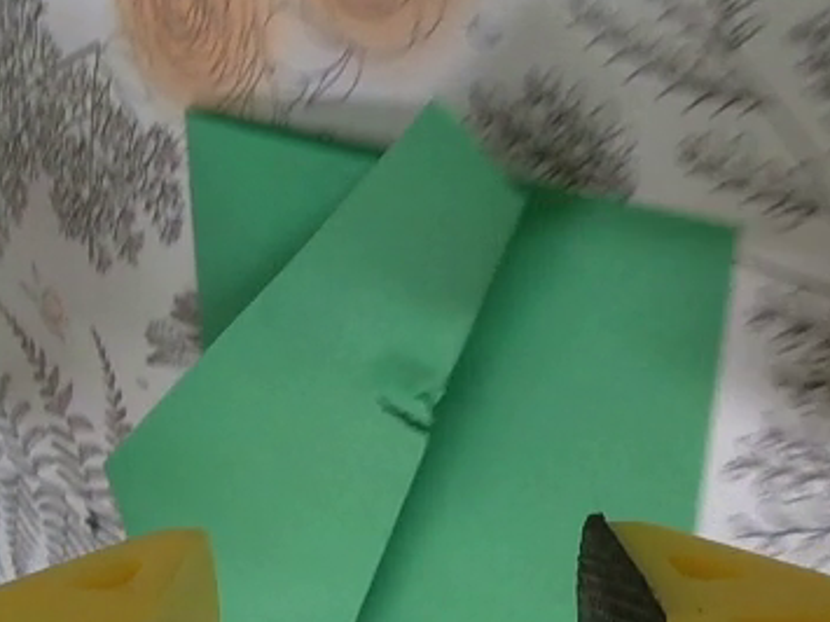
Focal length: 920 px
the green paper at [424, 230] approach depth from the gripper tips:
3.8 cm
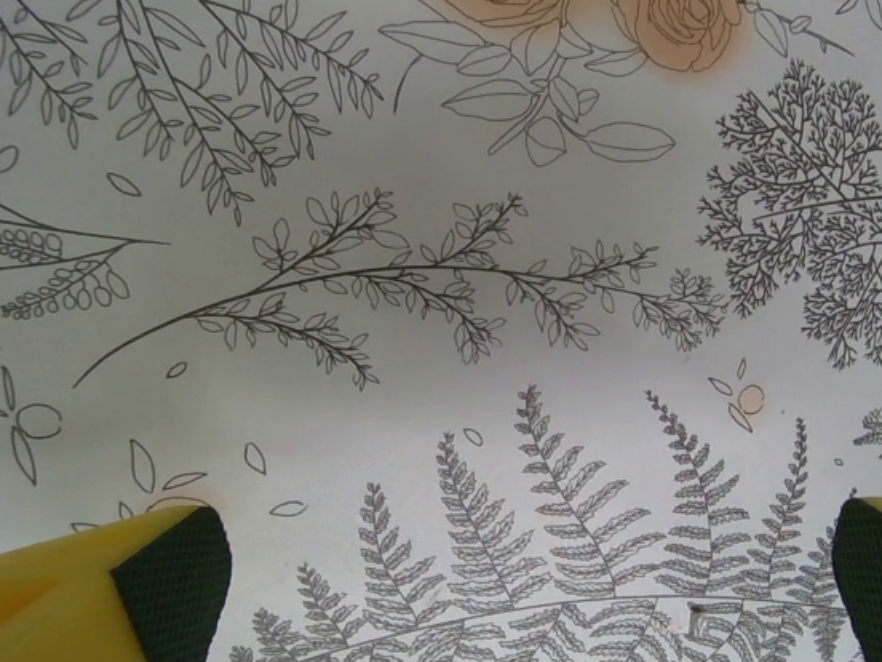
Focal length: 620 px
the paper at [523, 261] approach depth from the gripper tips:
5.0 cm
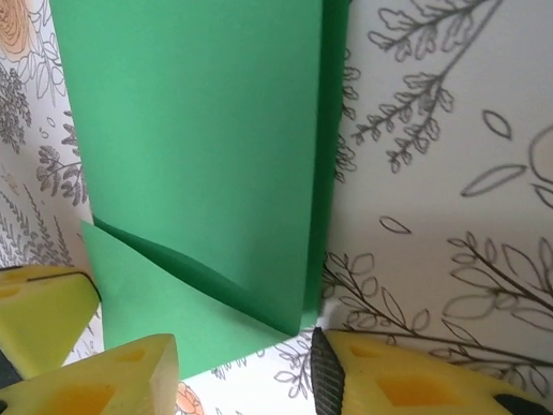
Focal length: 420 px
the green paper at [202, 40] approach depth from the gripper tips:
2.2 cm
